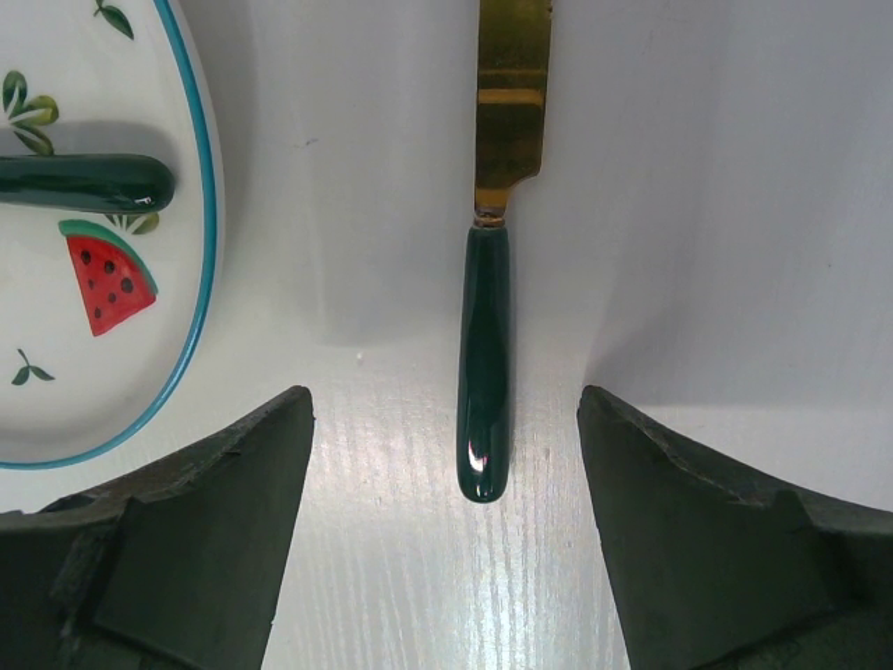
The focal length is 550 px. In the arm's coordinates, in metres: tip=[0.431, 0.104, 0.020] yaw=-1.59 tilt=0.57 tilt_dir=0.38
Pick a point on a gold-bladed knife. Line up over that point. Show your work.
Gold-bladed knife: at (516, 27)
Where the gripper would land: (451, 382)
Offset right in the image ≈ 0.015 m
Offset up in the image ≈ 0.089 m
Image right, in the arm's axes = (cos(yaw), sin(yaw)) = (cos(-1.59), sin(-1.59)) = (-0.019, -1.000)
Image up, in the arm's axes = (-sin(yaw), cos(yaw)) = (1.000, -0.019)
Move = offset right × image right + offset up × image up = 0.015 × (-0.019, -1.000) + 0.089 × (1.000, -0.019) = (0.089, -0.017) m
New position = tip + move = (0.431, 0.104) + (0.089, -0.017) = (0.520, 0.087) m
Distance to move = √(0.089² + (-0.017)²) = 0.091 m
Lined up before the move (within 0.02 m)? 0.091 ≥ 0.02, so no
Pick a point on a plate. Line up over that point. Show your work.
Plate: at (103, 293)
Where the gripper would land: (451, 382)
Offset right in the image ≈ -0.106 m
Offset up in the image ≈ 0.022 m
Image right, in the arm's axes = (cos(yaw), sin(yaw)) = (cos(-1.59), sin(-1.59)) = (-0.019, -1.000)
Image up, in the arm's axes = (-sin(yaw), cos(yaw)) = (1.000, -0.019)
Move = offset right × image right + offset up × image up = -0.106 × (-0.019, -1.000) + 0.022 × (1.000, -0.019) = (0.024, 0.106) m
New position = tip + move = (0.431, 0.104) + (0.024, 0.106) = (0.455, 0.210) m
Distance to move = √(0.024² + 0.106²) = 0.109 m
Lined up before the move (within 0.02 m)? 0.109 ≥ 0.02, so no
